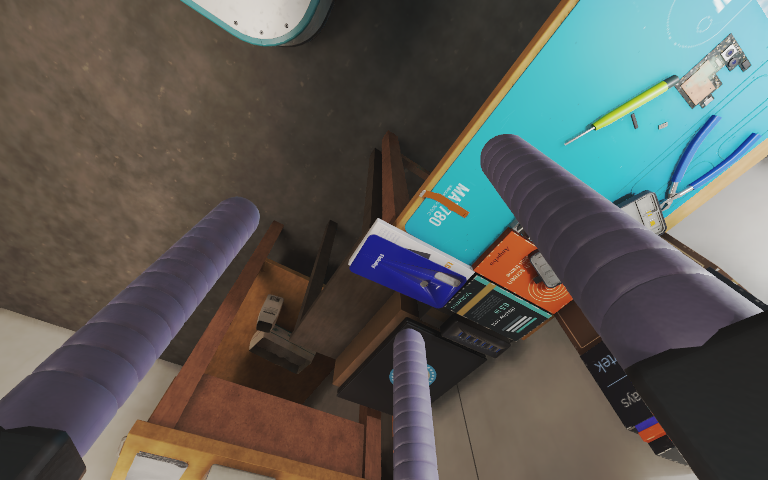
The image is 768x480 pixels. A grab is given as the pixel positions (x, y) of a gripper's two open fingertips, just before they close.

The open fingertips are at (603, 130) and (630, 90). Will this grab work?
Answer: No

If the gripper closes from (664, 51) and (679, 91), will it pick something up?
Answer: No

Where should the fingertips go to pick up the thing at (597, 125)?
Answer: [[611, 99], [619, 124]]

